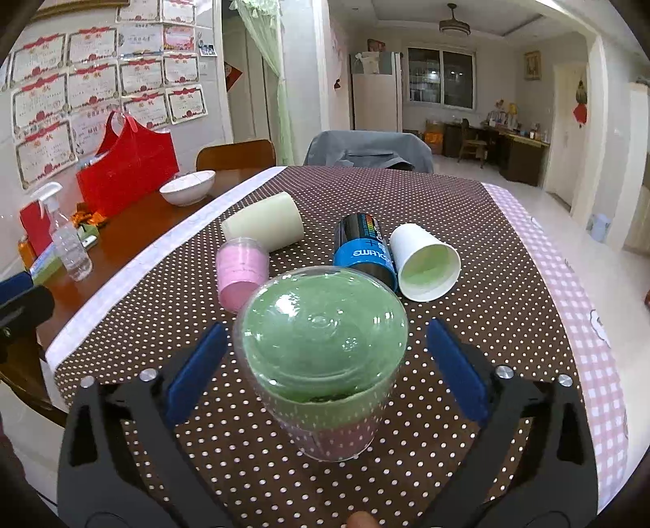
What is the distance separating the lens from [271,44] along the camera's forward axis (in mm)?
1576

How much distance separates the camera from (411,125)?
4.22 m

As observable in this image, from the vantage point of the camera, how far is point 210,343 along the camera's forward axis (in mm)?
97

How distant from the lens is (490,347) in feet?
0.65

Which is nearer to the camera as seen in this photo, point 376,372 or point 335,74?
point 376,372

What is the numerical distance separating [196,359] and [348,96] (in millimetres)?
3677

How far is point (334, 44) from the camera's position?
6.703ft

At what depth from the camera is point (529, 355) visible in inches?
6.97

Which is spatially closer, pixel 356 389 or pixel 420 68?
pixel 356 389

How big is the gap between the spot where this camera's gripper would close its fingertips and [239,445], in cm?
13.1

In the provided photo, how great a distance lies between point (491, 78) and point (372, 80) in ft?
8.44

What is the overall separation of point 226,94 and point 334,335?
1.73 meters

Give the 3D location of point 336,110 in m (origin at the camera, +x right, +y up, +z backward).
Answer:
(0.112, 1.547, -2.454)

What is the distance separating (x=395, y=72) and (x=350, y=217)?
3725 mm

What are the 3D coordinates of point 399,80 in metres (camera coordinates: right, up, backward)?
(1.065, 2.482, -2.933)

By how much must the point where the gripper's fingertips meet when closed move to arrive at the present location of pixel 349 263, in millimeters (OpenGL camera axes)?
(21, 25, -107)

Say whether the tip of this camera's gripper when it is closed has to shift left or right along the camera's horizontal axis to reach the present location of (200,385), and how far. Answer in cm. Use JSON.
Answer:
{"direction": "left", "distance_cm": 5.2}

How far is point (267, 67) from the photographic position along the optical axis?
6.015 ft

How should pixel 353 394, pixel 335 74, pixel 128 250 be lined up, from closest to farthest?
pixel 353 394 → pixel 128 250 → pixel 335 74

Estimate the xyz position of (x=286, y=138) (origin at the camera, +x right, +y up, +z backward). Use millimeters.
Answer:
(-384, 1074, -2215)

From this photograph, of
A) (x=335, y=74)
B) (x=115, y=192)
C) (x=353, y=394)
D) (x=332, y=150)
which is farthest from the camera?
(x=335, y=74)

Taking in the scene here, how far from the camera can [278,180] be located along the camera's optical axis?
66.7 cm

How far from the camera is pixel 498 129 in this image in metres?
3.24

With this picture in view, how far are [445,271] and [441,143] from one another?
15.364 ft

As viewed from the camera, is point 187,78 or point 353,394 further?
point 187,78

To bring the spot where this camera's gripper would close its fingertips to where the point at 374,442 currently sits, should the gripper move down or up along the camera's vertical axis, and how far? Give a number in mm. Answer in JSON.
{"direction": "down", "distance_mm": 105}

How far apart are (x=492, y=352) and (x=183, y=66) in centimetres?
160.0
